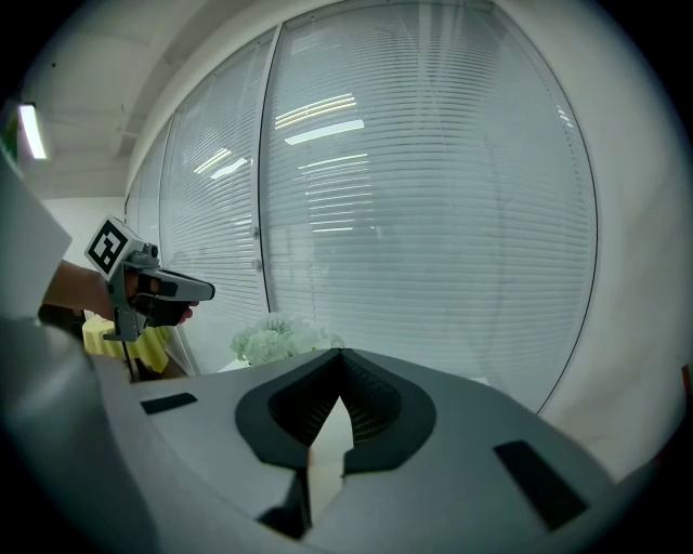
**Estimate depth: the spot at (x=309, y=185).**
42.2 cm

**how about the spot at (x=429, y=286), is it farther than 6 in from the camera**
yes

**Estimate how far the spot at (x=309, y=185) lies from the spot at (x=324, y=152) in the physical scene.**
10.3 cm

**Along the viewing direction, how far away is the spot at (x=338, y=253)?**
43.2 cm

